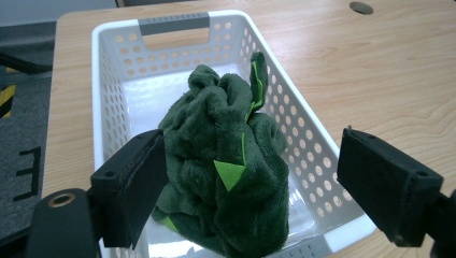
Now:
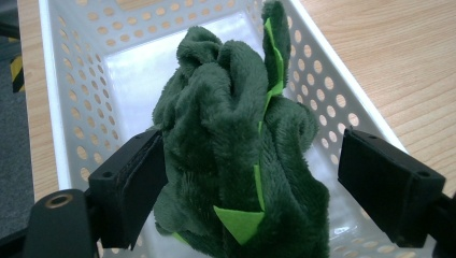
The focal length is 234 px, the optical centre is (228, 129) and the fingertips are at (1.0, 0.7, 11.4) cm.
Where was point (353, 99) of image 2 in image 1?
[308, 119]
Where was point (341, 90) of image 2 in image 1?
[301, 114]
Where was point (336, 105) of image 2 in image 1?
[298, 126]
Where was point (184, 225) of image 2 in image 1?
[179, 204]
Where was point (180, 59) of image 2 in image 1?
[190, 83]
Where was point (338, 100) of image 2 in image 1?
[299, 122]
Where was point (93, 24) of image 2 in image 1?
[122, 56]
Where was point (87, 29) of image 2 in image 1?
[117, 59]
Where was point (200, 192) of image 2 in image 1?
[199, 170]
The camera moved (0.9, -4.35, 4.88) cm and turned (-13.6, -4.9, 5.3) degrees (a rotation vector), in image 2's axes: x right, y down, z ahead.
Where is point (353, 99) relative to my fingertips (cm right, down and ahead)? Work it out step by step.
Same point in image 1: (308, 119)
Lens distortion: small
Without the rotation = (308, 119) rotated by (13.6, 4.9, -5.3) degrees = (331, 51)
Disparity in y = 51 - 99 = -48 px
Pixels from centre = 51 - 129 = -78 px
Depth = (focal length × move down - pixels from centre × move ahead) / disparity = (234 × (-4.35) - (-78) × 4.88) / (-48) = (-1017.9 - (-380.64)) / (-48) = -637.26 / (-48) = 13.3 cm
Right of the camera = (x - centre x) × depth / focal length = (353 - 228) × 13.3 / 234 = 7.1 cm
Down from the camera = (y - centre y) × depth / focal length = (99 - 129) × 13.3 / 234 = -1.7 cm
Offset = (right, down, depth) - fingertips = (7.1, -1.7, 13.3) - (1.0, 0.7, 11.4) = (6.1, -2.4, 1.9) cm
Between the fingers? no
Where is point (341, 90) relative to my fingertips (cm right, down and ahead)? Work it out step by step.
Same point in image 1: (301, 114)
Lens distortion: small
Without the rotation = (301, 114) rotated by (13.6, 4.9, -5.3) degrees = (323, 46)
Disparity in y = 46 - 90 = -44 px
Pixels from centre = 46 - 129 = -83 px
Depth = (focal length × move down - pixels from centre × move ahead) / disparity = (234 × (-4.35) - (-83) × 4.88) / (-44) = (-1017.9 - (-405.04)) / (-44) = -612.86 / (-44) = 13.9 cm
Right of the camera = (x - centre x) × depth / focal length = (341 - 228) × 13.9 / 234 = 6.7 cm
Down from the camera = (y - centre y) × depth / focal length = (90 - 129) × 13.9 / 234 = -2.3 cm
Offset = (right, down, depth) - fingertips = (6.7, -2.3, 13.9) - (1.0, 0.7, 11.4) = (5.7, -3.0, 2.5) cm
Between the fingers? no
